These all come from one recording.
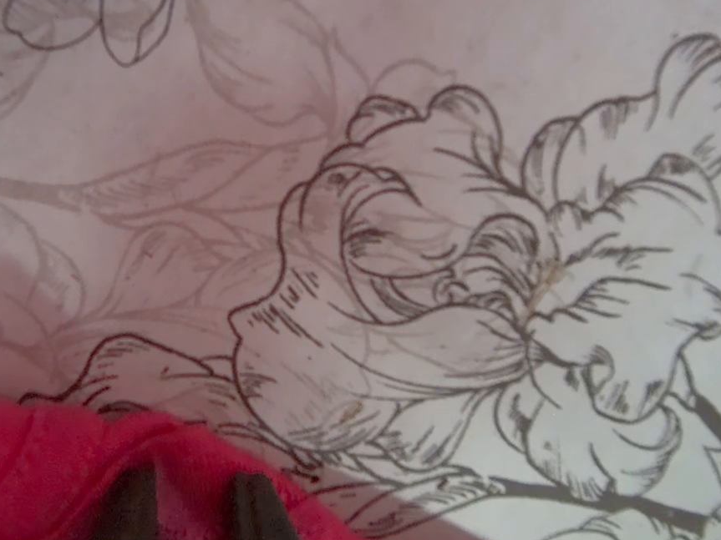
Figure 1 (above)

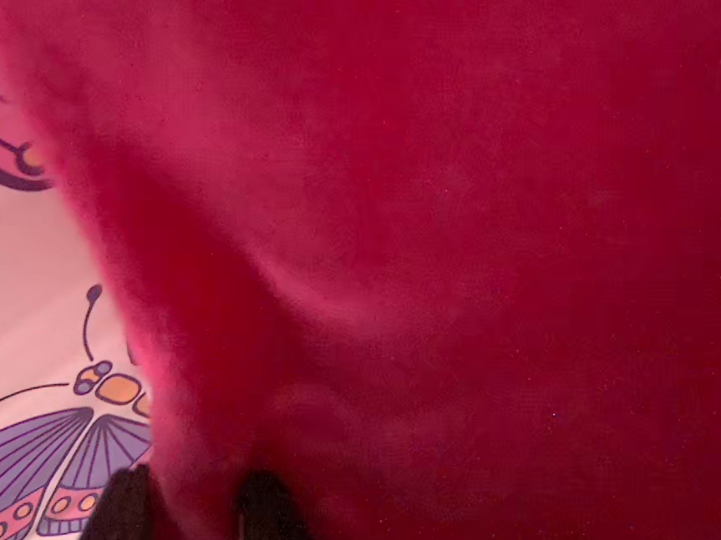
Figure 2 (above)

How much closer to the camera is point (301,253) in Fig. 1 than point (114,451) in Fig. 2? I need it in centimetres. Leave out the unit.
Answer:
15.4
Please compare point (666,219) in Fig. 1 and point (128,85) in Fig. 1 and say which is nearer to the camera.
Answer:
point (128,85) in Fig. 1
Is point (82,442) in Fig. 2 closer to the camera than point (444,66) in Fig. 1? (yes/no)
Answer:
No.
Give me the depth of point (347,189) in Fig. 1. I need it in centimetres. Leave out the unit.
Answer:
9.5
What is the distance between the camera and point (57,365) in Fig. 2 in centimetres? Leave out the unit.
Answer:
18.9
